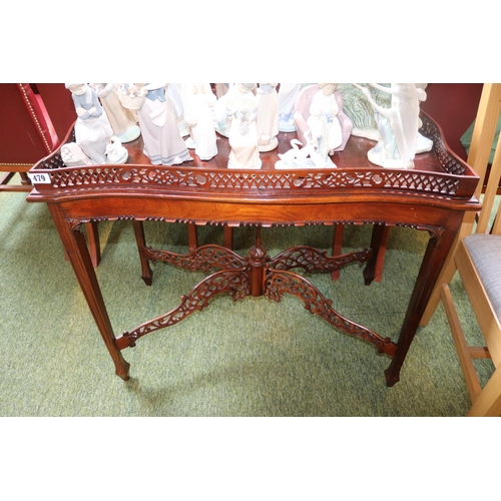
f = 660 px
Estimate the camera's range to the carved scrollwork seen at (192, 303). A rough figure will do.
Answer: 1.8 metres
